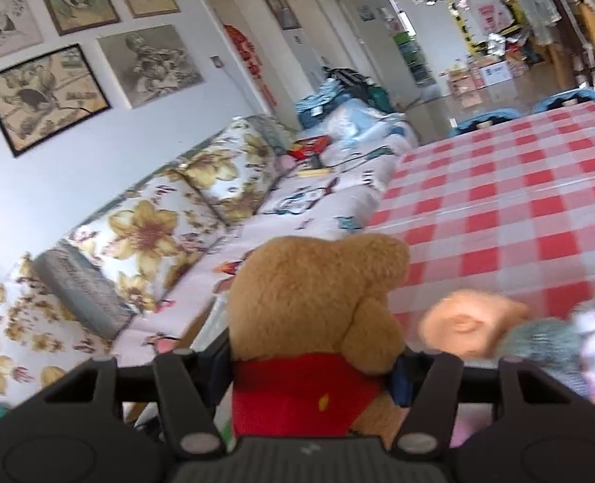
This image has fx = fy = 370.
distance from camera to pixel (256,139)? about 61.4in
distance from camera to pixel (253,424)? about 3.9in
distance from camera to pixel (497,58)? about 115.5in
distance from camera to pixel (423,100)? about 153.9in
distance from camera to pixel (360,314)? about 4.1in
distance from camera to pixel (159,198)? about 45.5in
